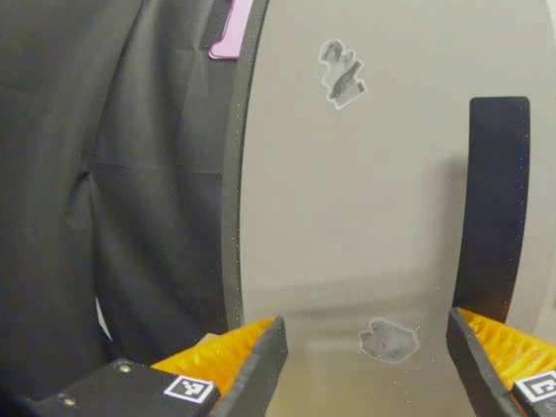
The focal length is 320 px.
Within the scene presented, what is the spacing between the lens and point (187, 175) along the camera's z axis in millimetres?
944

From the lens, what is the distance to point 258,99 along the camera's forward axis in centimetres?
27.5

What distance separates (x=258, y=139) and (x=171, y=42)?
0.940 m

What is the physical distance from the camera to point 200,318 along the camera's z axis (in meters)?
1.000

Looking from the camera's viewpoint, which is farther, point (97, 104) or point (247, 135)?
point (97, 104)

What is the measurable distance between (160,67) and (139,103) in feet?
0.501

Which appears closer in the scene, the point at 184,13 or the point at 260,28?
the point at 260,28

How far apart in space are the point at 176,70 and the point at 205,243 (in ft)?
2.089

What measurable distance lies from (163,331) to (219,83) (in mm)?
972

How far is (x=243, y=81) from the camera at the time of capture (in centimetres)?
29.0

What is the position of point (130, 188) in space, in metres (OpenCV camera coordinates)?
(-0.479, -0.052, 0.940)

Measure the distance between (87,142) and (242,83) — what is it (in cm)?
84.0

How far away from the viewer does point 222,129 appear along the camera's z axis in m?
0.934

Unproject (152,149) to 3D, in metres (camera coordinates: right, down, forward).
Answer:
(-0.408, -0.192, 0.935)

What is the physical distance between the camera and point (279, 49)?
0.850ft

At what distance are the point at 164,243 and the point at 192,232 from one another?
0.356ft

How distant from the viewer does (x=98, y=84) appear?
856 millimetres

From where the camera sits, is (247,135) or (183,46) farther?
(183,46)

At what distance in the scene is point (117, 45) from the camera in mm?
883

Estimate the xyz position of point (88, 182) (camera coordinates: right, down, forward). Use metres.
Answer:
(-0.636, -0.063, 0.906)

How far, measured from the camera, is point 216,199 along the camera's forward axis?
0.949 metres
